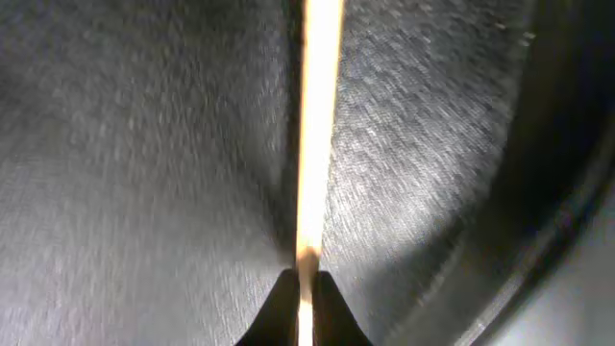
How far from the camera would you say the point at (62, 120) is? 7.0 cm or so.
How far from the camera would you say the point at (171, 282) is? 10.1 cm or so.
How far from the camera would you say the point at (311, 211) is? 8.8 cm or so.
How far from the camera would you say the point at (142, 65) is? 6.7 cm or so.
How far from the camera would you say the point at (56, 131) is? 7.1 cm or so.
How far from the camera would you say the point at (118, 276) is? 9.7 cm or so.
